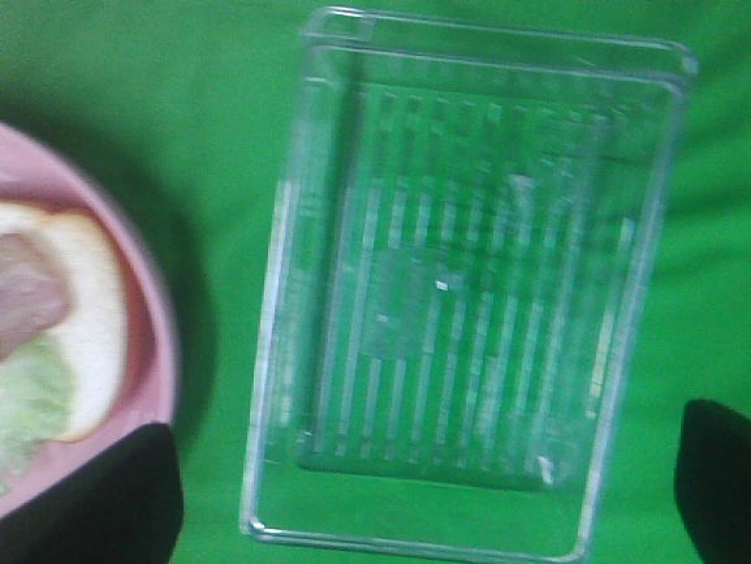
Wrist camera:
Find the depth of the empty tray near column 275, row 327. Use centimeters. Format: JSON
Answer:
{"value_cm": 28.7}
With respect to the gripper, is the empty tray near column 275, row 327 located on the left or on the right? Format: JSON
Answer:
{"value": "left"}
